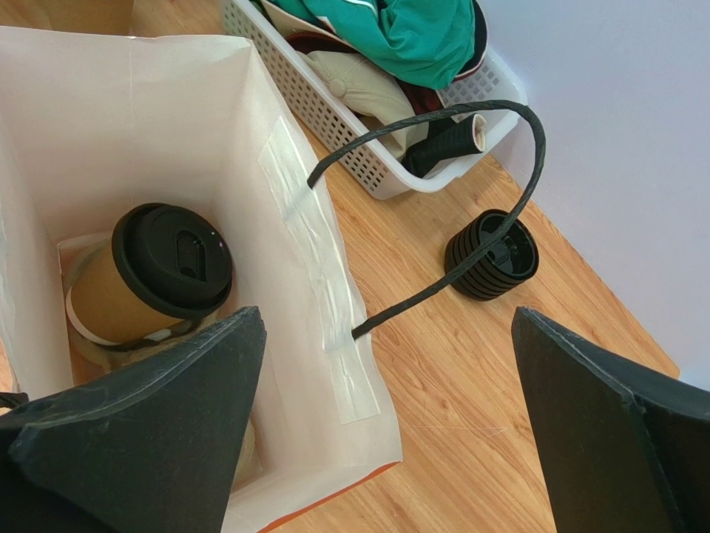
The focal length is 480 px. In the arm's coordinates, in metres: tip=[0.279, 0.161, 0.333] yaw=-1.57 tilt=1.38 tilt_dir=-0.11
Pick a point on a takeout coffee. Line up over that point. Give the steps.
Takeout coffee: pixel (155, 282)
Spot straight below the gripper: (219, 437)
Offset right in the picture ≈ -0.073 m
Offset up in the picture ≈ 0.078 m
Picture right, in the arm's axes = (cos(yaw), sin(yaw)) = (cos(-1.57), sin(-1.57)) = (0.001, -1.000)
Picture up, in the arm's axes = (-sin(yaw), cos(yaw)) = (1.000, 0.001)
Move = offset right * picture right + offset up * picture up = -0.073 * (0.001, -1.000) + 0.078 * (1.000, 0.001) = (0.078, 0.073) m
Goal = tip + move = (0.279, 0.161) + (0.078, 0.073) = (0.357, 0.234) m
Length of the move = sqrt(0.078^2 + 0.073^2) = 0.107 m
Lined up already (within 0.02 m)? 0.107 >= 0.02, so no
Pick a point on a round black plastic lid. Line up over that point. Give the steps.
Round black plastic lid: pixel (168, 246)
Spot straight below the gripper: (219, 437)
Offset right in the picture ≈ -0.070 m
Offset up in the picture ≈ 0.104 m
Picture right, in the arm's axes = (cos(yaw), sin(yaw)) = (cos(-1.57), sin(-1.57)) = (0.001, -1.000)
Picture up, in the arm's axes = (-sin(yaw), cos(yaw)) = (1.000, 0.001)
Move = offset right * picture right + offset up * picture up = -0.070 * (0.001, -1.000) + 0.104 * (1.000, 0.001) = (0.104, 0.070) m
Goal = tip + move = (0.279, 0.161) + (0.104, 0.070) = (0.383, 0.231) m
Length of the move = sqrt(0.104^2 + 0.070^2) = 0.125 m
Lined up already (within 0.02 m)? 0.125 >= 0.02, so no
